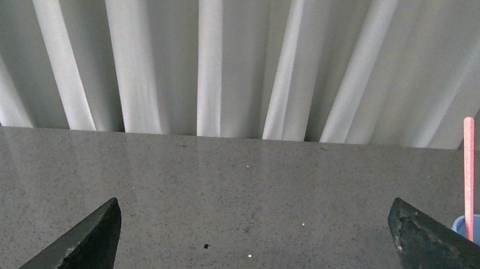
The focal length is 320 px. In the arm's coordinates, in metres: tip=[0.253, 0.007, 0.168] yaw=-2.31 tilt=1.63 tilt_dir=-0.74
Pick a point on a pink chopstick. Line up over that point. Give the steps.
Pink chopstick: at (469, 225)
Going straight down, the gripper lands: below the image
Gap right in the image ≈ 0.237 m
Gap up in the image ≈ 0.157 m
Image right, in the arm's axes = (cos(yaw), sin(yaw)) = (cos(-2.31), sin(-2.31)) = (-0.674, -0.739)
Image up, in the arm's axes = (-sin(yaw), cos(yaw)) = (0.739, -0.674)
Move = gap right × image right + gap up × image up = 0.237 × (-0.674, -0.739) + 0.157 × (0.739, -0.674) = (-0.044, -0.281) m
Target = tip + move = (0.253, 0.007) + (-0.044, -0.281) = (0.209, -0.274) m
Length of the move = √((-0.044)² + (-0.281)²) = 0.284 m
Already lined up (within 0.02 m)? 0.284 ≥ 0.02, so no
